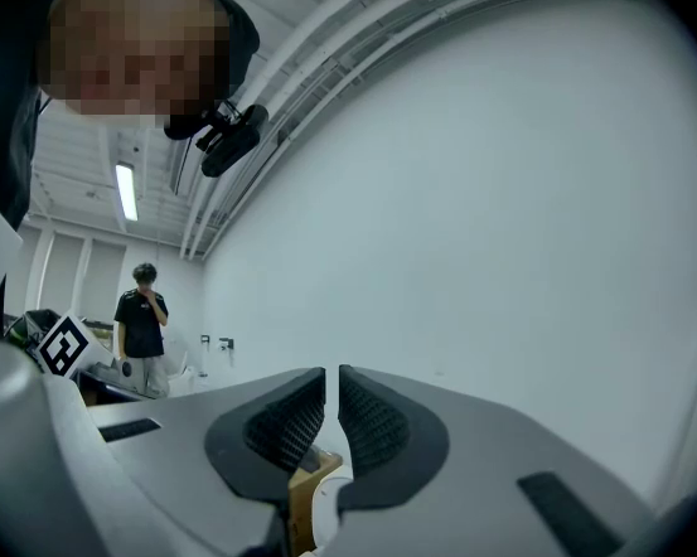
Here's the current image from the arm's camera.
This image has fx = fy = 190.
sensor-to-spot at pixel (x=338, y=214) distance - 89.1 cm
the spot at pixel (x=208, y=325) camera distance - 235.8 cm
sensor-to-spot at pixel (x=475, y=170) distance - 49.9 cm
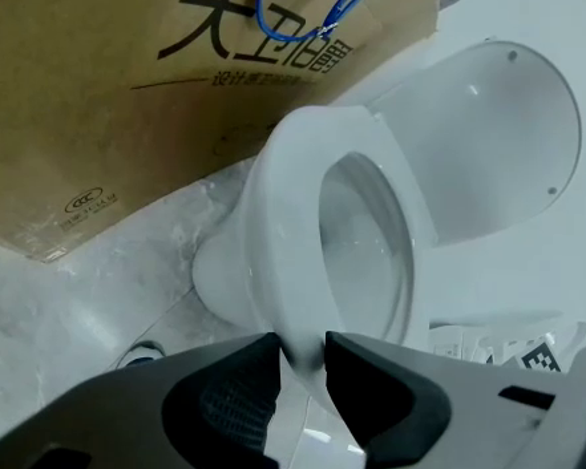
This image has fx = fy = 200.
sensor-to-spot at pixel (x=181, y=254) distance - 46.6 cm
the spot at pixel (x=332, y=93) camera distance - 49.4 cm
sensor-to-spot at pixel (x=161, y=166) distance - 32.3 cm
